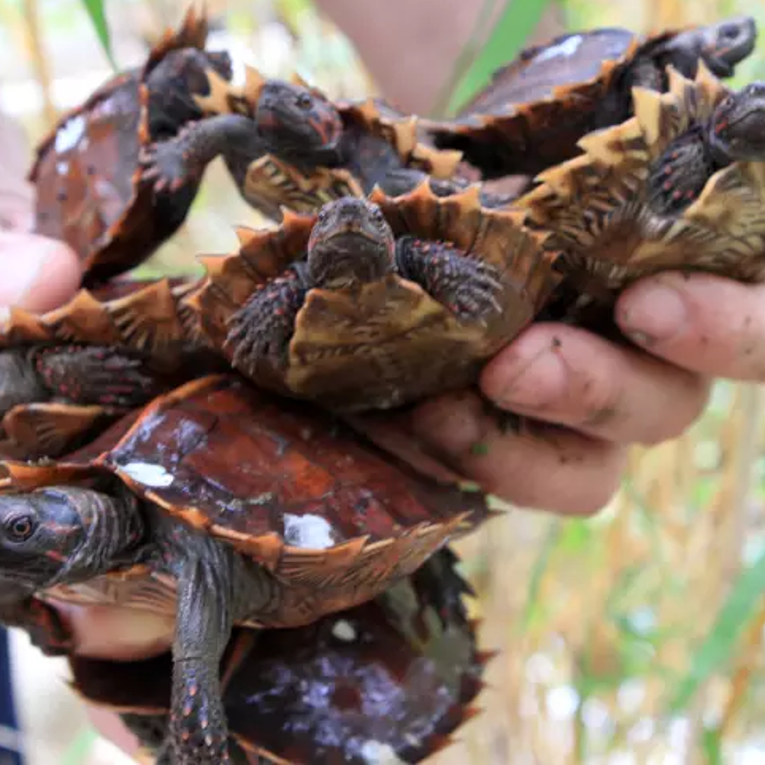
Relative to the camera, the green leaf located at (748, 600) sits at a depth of 407mm.
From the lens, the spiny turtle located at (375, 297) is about 296mm away.
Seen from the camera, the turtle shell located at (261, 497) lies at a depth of 305mm.
